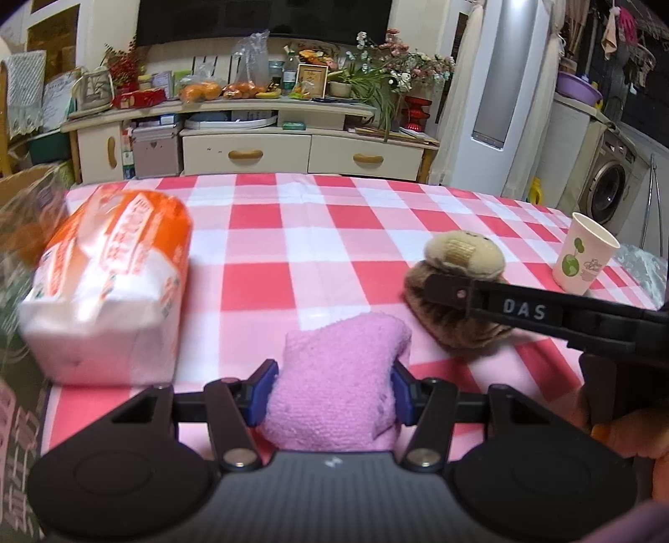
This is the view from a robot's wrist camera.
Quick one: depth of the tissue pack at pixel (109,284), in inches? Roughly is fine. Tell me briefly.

4 in or so.

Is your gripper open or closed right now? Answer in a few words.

Partly open, around a cloth

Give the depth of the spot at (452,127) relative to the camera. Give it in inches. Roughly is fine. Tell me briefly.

Maybe 45 in.

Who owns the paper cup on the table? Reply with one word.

Unknown

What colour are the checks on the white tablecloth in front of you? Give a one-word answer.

Red

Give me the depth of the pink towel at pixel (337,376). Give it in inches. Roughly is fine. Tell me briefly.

5 in, roughly.

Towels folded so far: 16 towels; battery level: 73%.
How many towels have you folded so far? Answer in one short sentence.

I have folded 16 towels so far.

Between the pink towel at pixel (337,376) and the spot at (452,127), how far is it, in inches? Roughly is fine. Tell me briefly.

roughly 53 in

